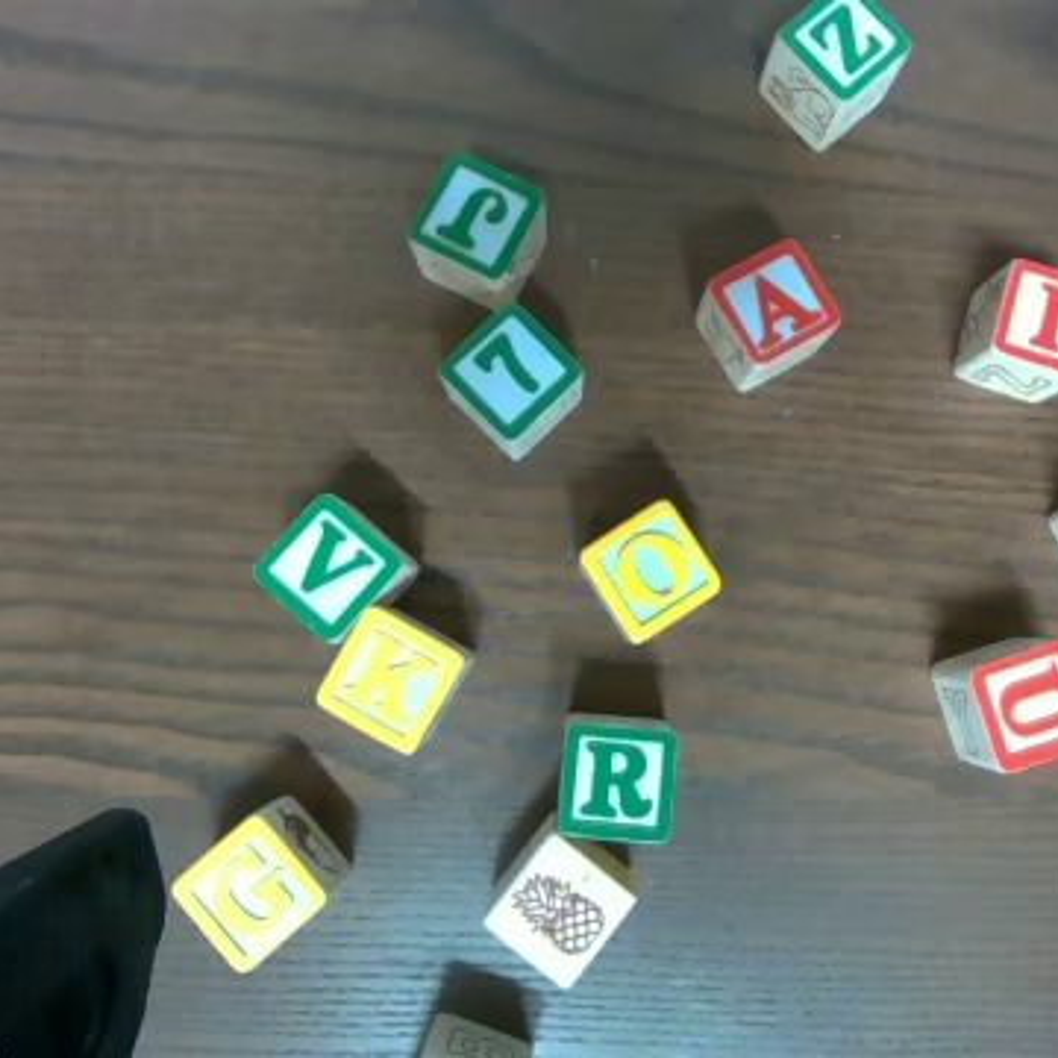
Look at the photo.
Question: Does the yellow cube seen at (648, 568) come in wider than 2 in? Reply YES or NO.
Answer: NO.

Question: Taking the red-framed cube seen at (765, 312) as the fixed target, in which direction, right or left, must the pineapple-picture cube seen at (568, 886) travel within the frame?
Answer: right

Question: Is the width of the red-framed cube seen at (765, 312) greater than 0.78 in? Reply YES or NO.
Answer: YES.

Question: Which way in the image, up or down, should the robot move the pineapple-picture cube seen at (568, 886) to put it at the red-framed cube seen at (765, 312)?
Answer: up

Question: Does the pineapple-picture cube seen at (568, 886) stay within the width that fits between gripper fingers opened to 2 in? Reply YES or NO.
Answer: YES.

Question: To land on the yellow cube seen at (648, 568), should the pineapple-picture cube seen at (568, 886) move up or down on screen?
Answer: up

